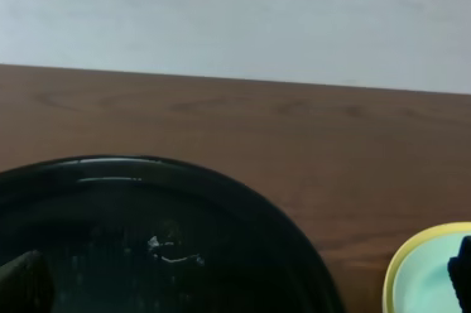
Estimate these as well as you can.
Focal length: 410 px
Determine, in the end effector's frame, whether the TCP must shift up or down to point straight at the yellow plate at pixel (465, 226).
Down
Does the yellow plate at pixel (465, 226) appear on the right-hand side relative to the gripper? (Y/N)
Y
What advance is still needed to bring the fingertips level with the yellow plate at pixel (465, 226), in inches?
About 7.3 inches
